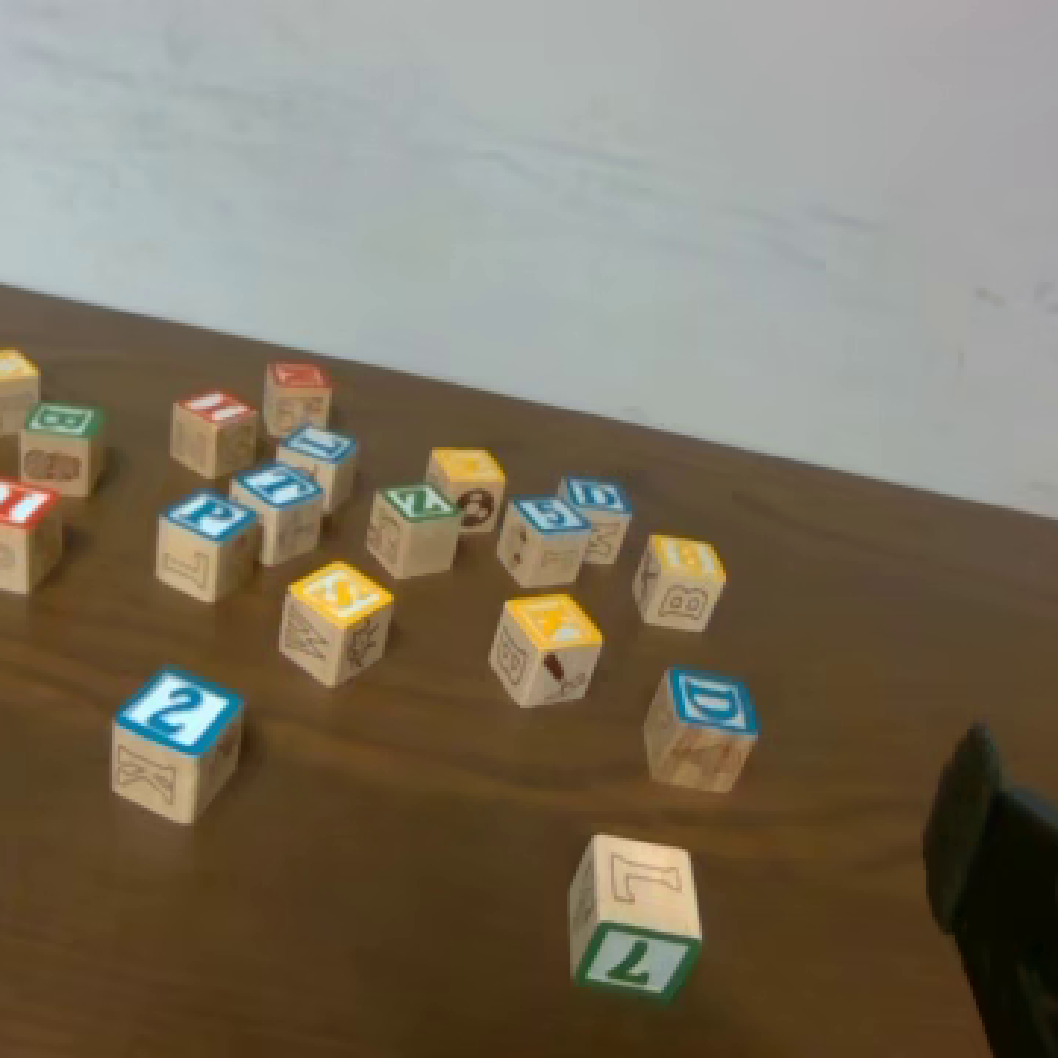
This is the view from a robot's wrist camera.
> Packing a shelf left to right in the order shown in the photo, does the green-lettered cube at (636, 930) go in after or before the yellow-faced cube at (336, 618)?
after
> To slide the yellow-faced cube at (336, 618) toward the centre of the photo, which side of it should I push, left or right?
left
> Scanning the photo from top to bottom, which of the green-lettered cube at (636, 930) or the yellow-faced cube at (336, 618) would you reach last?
the green-lettered cube
